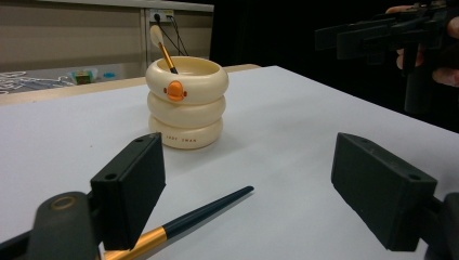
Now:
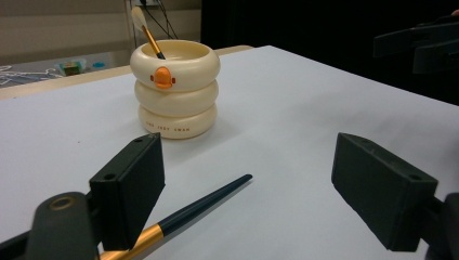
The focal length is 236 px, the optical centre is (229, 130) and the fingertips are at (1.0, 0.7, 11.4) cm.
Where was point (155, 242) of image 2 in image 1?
[158, 244]
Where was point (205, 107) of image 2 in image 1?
[212, 121]
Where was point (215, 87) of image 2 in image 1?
[223, 102]
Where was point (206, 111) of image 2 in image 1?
[213, 124]
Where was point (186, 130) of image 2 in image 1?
[193, 141]
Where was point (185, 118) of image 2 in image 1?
[193, 130]
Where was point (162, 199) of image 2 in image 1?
[168, 205]
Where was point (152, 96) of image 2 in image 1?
[163, 108]
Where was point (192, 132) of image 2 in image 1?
[198, 143]
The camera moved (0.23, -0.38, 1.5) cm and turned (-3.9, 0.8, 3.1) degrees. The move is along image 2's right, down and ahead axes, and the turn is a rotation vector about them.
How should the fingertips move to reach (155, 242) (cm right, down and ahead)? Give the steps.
Same point in image 1: (158, 244)
Lens distortion: small
With the camera's turn undone = (158, 244) rotated by (3.9, -0.8, -3.1) degrees = (162, 229)
Parallax in y = 229 - 242 = -13 px
Pixels from centre = 229 - 130 = 99 px
Depth = (focal length * move down - pixels from centre * move ahead) / parallax = (236 * (-0.38) - 99 * 1.5) / (-13) = (-89.68 - 148.5) / (-13) = -238.18 / (-13) = 18.3 cm
Right of the camera = (x - centre x) * depth / focal length = (155 - 229) * 18.3 / 236 = -5.7 cm
Down from the camera = (y - centre y) * depth / focal length = (242 - 130) * 18.3 / 236 = 8.7 cm
From the fingertips = (right, down, depth) - fingertips = (-5.7, 8.7, 18.3) - (1.0, 0.7, 11.4) = (-6.7, 8.0, 6.9) cm
Is that point where the fingertips would close? no
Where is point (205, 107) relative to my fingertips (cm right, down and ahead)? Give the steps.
Same point in image 1: (212, 121)
Lens distortion: small
With the camera's turn undone = (212, 121) rotated by (3.9, -0.8, -3.1) degrees = (208, 106)
Parallax in x = 208 - 205 = 3 px, too small to triangulate
Depth by eye: about 28.1 cm
Right of the camera = (x - centre x) * depth / focal length = (205 - 229) * 28.1 / 236 = -2.9 cm
Down from the camera = (y - centre y) * depth / focal length = (107 - 130) * 28.1 / 236 = -2.7 cm
From the fingertips = (right, down, depth) - fingertips = (-2.9, -2.7, 28.1) - (1.0, 0.7, 11.4) = (-3.9, -3.4, 16.7) cm
Is that point where the fingertips would close? no
